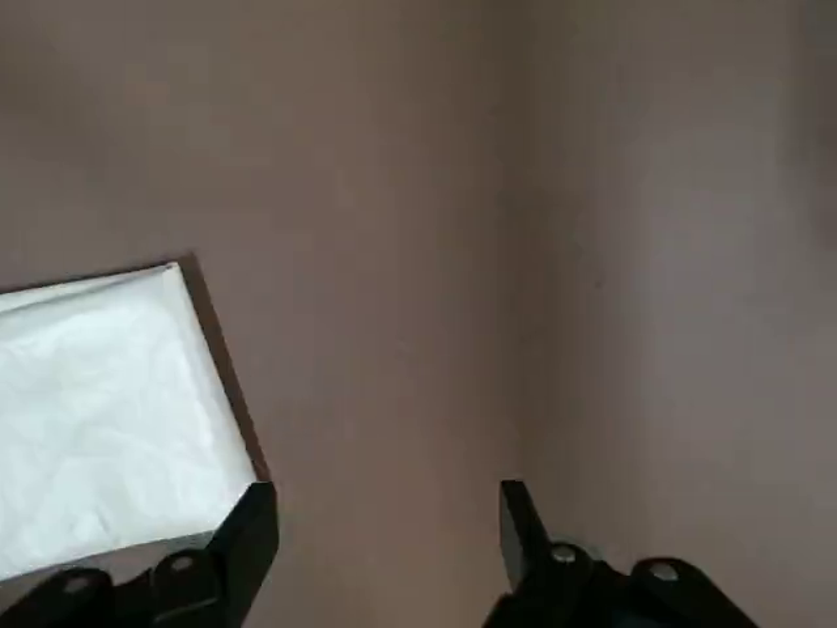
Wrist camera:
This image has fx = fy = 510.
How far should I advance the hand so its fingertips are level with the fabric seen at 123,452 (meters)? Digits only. 0.298
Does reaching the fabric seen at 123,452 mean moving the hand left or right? left
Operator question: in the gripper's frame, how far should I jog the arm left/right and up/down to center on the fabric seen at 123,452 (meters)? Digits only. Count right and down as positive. -0.267, 0.106
